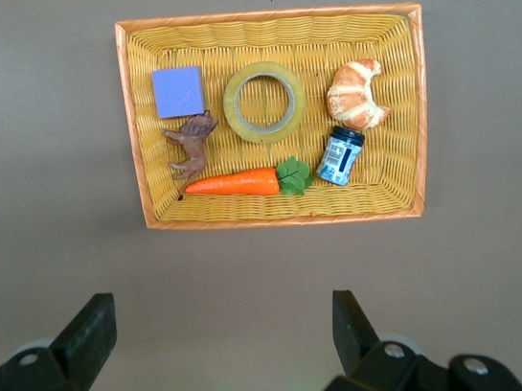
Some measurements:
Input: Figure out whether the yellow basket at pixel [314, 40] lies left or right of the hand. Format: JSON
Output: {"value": "right"}
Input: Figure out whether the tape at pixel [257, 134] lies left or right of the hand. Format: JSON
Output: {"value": "right"}
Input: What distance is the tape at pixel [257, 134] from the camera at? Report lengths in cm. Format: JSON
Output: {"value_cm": 51.2}
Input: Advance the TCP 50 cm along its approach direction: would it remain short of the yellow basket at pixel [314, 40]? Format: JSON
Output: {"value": false}
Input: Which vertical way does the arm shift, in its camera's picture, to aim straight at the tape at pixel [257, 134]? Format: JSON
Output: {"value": "up"}
